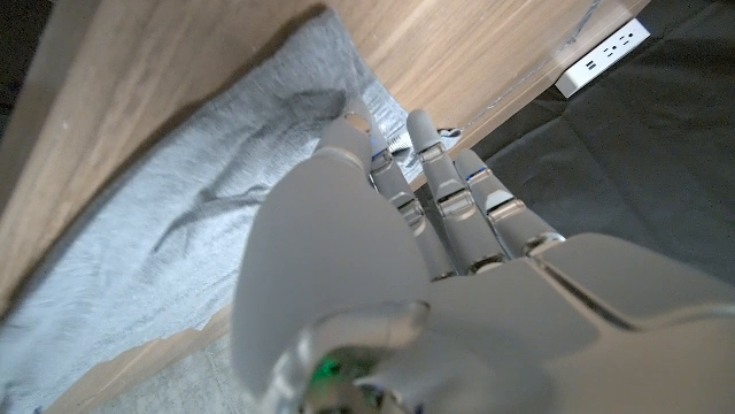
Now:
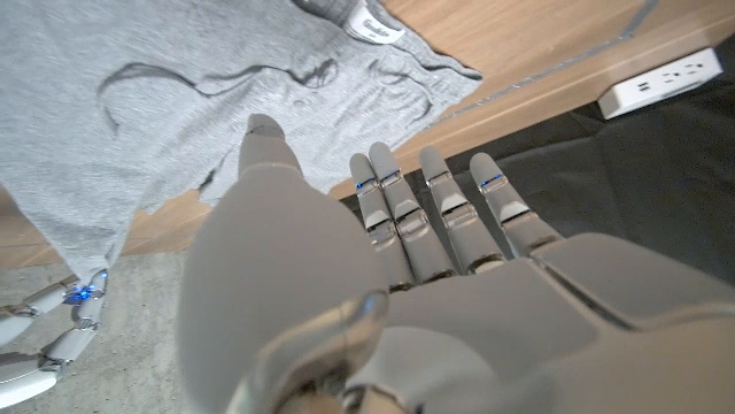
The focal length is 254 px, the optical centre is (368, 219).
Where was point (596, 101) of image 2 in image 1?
[554, 85]
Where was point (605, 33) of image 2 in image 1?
[555, 47]
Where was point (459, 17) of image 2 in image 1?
[446, 92]
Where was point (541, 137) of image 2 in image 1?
[516, 130]
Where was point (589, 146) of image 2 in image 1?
[561, 125]
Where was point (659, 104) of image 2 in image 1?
[606, 72]
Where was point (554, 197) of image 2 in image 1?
[545, 178]
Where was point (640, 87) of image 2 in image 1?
[588, 67]
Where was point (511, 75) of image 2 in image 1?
[486, 102]
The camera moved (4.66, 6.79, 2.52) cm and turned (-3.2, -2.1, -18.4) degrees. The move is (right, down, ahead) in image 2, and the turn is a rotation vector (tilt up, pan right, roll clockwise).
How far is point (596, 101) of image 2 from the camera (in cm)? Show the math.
Same point in image 1: (554, 85)
Lens distortion: small, but non-square pixels can throw off triangulation
Depth by eye ≈ 57.2 cm
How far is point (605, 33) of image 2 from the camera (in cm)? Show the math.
Same point in image 1: (555, 47)
Lens distortion: small, but non-square pixels can throw off triangulation
Depth by eye ≈ 33.0 cm
